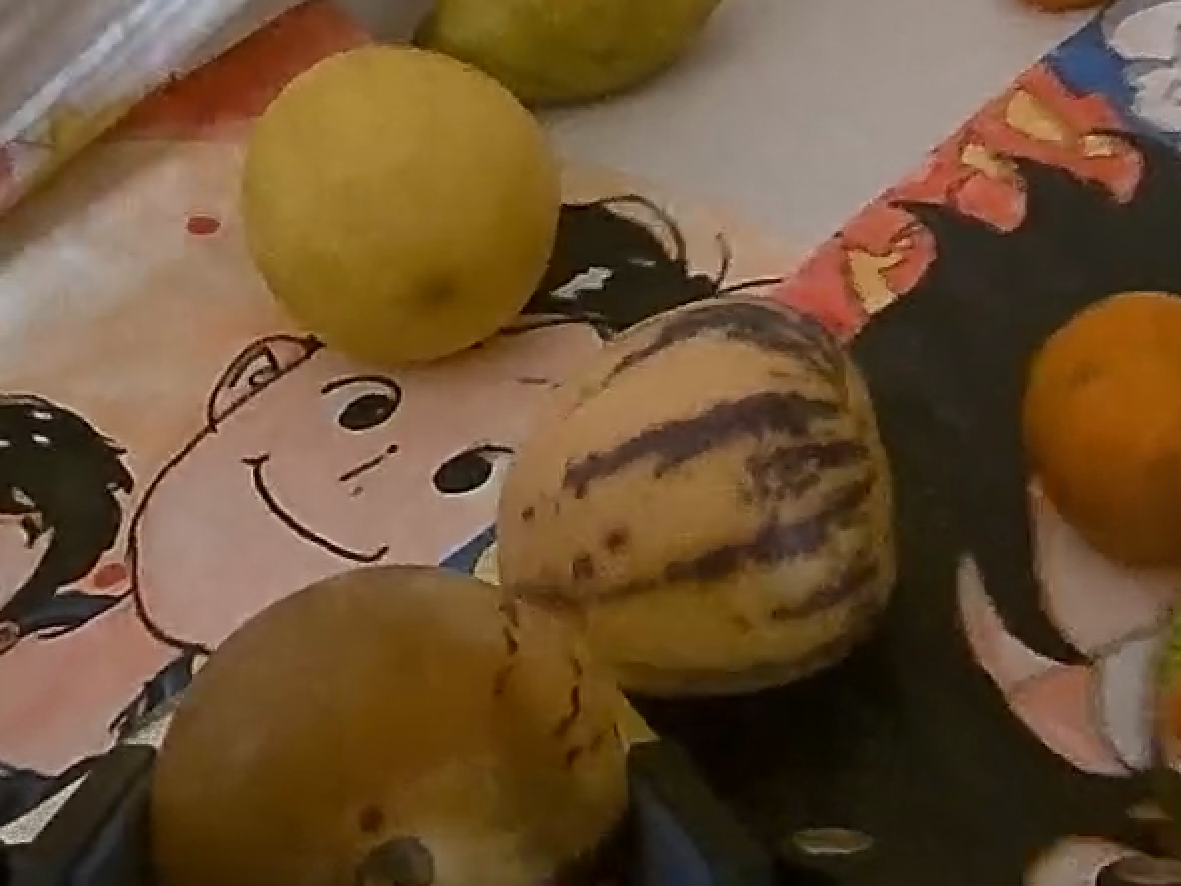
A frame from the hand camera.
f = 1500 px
Within the camera frame, is the striped melon situated up or down from the brown pear? Format: JSON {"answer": "up"}
If the robot picked up the striped melon, would it need to carry it left or right to reach the brown pear? Format: JSON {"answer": "left"}
Would the striped melon be narrow enough for fingers opened to 33 mm? Format: JSON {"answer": false}
